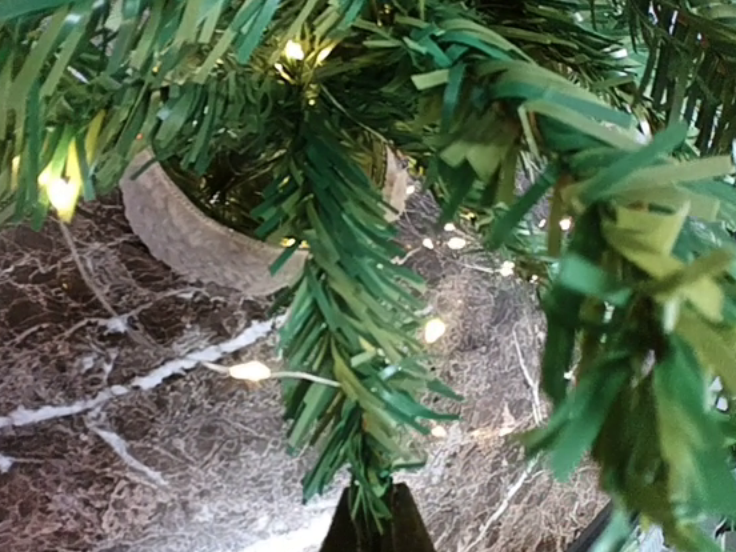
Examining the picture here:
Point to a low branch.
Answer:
(351, 366)

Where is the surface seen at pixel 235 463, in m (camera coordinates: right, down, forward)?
(-0.054, 0.077, 0.172)

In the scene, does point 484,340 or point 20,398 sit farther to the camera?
point 484,340

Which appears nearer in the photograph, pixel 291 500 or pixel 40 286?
pixel 40 286

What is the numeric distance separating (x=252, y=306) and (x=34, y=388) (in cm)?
10.0

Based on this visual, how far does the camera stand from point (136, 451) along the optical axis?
149mm

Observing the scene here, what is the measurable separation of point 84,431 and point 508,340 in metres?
0.26

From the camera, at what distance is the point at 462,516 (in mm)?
234

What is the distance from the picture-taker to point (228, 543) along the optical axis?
158mm

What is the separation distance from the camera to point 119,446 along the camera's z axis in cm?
14.6

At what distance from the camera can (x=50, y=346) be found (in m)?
0.14

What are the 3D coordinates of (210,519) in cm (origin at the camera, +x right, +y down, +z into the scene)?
(-6.2, 9.7, 15.7)

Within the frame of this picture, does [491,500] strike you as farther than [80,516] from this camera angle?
Yes

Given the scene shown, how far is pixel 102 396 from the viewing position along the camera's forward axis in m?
0.15

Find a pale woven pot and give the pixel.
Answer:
(204,239)

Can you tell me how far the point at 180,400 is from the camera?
0.17 m

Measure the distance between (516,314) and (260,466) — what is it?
212 mm

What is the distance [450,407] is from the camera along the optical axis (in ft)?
0.82

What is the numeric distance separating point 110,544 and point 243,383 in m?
0.09
